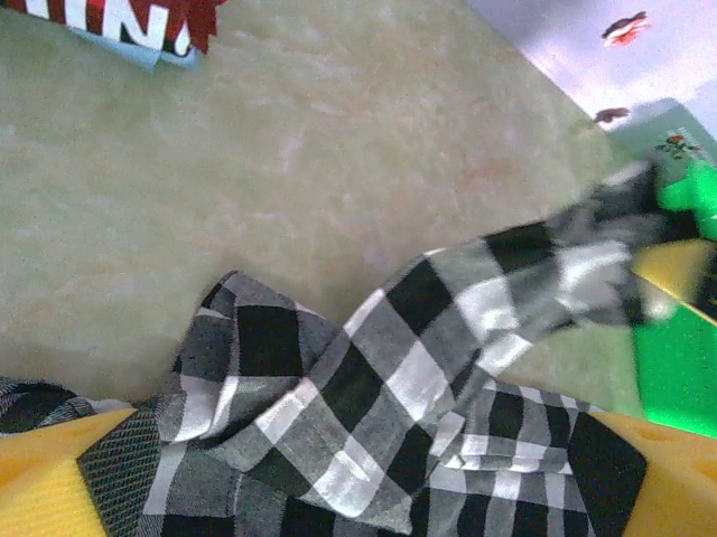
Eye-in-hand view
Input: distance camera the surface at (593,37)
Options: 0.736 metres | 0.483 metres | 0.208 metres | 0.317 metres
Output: 0.483 metres
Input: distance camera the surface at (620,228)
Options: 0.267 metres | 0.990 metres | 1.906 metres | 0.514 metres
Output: 0.267 metres
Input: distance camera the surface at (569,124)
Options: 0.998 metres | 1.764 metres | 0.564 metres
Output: 0.564 metres
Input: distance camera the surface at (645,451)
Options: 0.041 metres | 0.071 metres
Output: 0.071 metres
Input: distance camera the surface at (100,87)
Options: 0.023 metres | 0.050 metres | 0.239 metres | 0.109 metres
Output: 0.239 metres
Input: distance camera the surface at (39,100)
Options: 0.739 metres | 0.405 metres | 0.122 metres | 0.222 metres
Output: 0.222 metres
